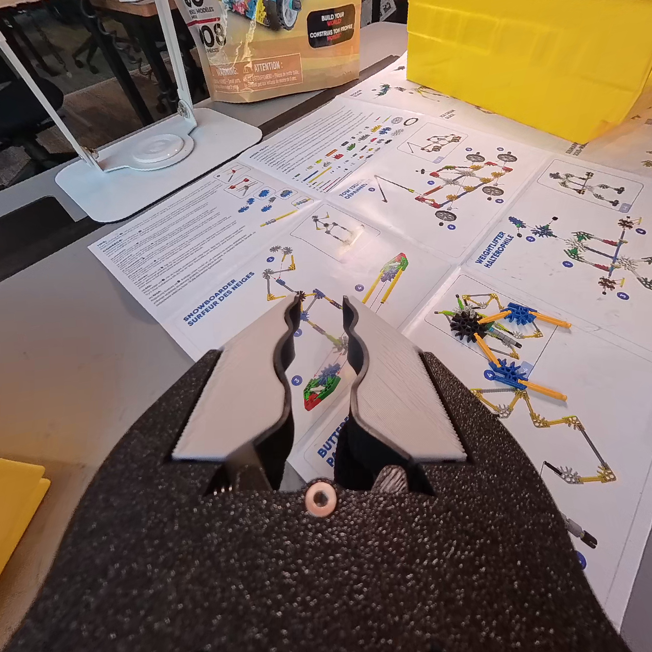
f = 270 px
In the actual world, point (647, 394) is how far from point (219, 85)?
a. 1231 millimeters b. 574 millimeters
b. 574 millimeters
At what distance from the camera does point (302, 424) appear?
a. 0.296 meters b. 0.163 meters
b. 0.163 meters
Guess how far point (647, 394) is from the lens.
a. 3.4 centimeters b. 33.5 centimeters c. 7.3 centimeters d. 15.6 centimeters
d. 15.6 centimeters
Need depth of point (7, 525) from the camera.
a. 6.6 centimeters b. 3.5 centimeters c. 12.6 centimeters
c. 12.6 centimeters
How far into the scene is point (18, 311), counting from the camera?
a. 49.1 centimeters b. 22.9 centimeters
b. 22.9 centimeters
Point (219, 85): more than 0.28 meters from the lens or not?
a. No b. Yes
b. Yes
